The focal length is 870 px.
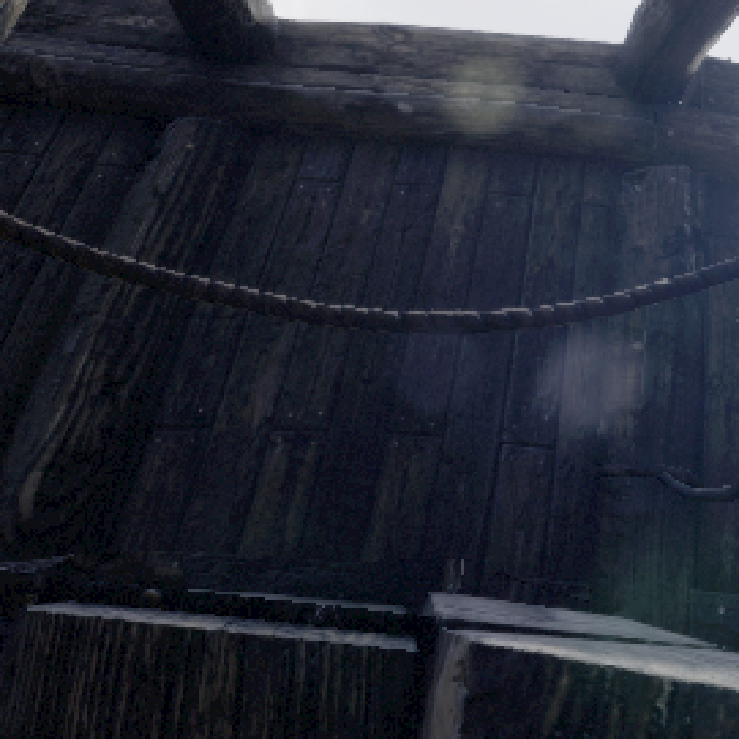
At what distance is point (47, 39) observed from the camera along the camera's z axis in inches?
181

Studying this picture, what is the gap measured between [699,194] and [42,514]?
3.21m

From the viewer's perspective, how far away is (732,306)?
4.02 meters

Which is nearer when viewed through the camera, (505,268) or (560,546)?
(560,546)

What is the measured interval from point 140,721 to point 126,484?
276cm

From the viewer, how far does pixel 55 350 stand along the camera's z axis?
157 inches

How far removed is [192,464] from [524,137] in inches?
84.9

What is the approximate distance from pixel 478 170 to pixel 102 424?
2.03m

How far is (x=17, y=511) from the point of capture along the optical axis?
3707 mm

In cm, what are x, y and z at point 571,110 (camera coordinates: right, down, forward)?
(104, -133, 428)

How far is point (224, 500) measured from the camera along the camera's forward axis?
3.82 metres

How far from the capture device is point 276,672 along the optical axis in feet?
3.96

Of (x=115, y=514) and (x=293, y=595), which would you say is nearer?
(x=293, y=595)

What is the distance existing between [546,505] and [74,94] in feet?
9.86

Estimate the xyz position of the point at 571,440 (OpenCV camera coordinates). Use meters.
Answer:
(0.89, 0.31, 3.84)

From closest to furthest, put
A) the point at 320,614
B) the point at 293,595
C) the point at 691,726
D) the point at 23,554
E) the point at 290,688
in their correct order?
the point at 691,726 < the point at 290,688 < the point at 320,614 < the point at 293,595 < the point at 23,554

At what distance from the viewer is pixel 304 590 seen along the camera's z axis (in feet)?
7.70

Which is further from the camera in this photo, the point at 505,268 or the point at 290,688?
the point at 505,268

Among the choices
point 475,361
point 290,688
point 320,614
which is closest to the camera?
point 290,688

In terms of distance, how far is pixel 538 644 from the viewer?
0.73m

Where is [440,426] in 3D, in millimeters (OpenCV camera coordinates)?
(323, 233, 3866)

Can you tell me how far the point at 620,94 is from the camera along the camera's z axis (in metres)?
4.41

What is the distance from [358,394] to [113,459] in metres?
0.99
